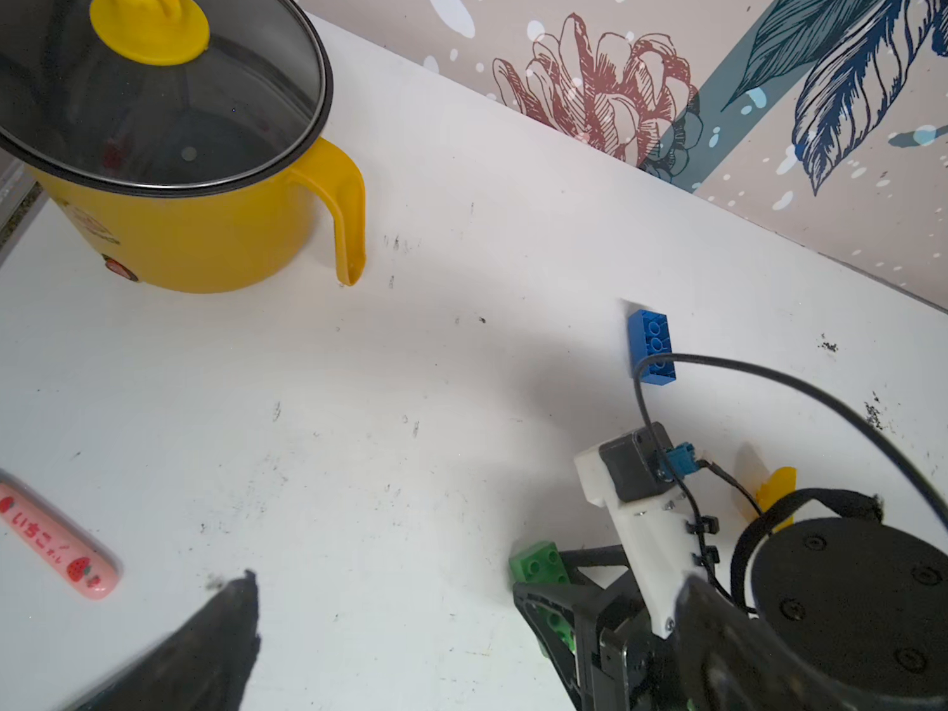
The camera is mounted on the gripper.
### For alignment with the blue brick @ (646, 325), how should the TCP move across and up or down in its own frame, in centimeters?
right by 17.9 centimeters and down by 7.7 centimeters

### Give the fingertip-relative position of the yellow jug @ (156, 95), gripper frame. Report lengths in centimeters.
left by 14.9 centimeters, up by 10.0 centimeters and forward by 17.6 centimeters

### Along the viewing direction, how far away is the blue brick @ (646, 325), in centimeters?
~41.9 centimeters

